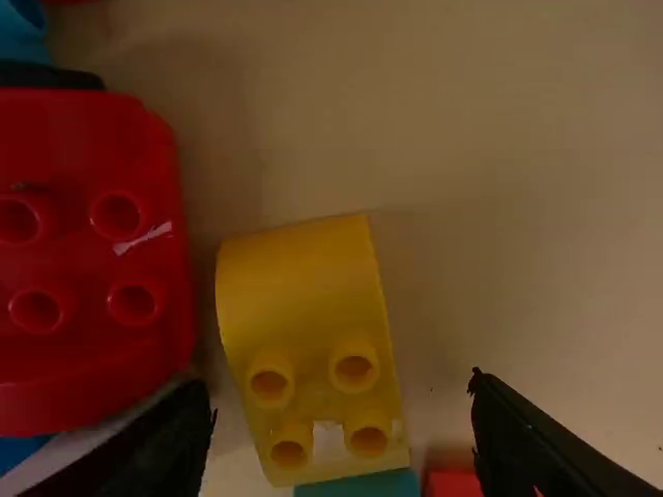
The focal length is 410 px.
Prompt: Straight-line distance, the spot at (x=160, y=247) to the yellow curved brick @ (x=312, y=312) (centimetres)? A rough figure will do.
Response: Roughly 3 centimetres.

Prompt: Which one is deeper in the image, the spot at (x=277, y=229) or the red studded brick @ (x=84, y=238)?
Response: The spot at (x=277, y=229).

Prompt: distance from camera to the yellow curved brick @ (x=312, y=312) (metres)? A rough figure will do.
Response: Depth: 0.08 metres.

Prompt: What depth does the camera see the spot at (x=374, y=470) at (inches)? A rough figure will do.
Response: Looks like 4 inches.

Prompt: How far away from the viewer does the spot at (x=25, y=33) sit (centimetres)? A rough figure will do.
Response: 7 centimetres.

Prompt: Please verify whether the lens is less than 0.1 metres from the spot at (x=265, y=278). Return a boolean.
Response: true

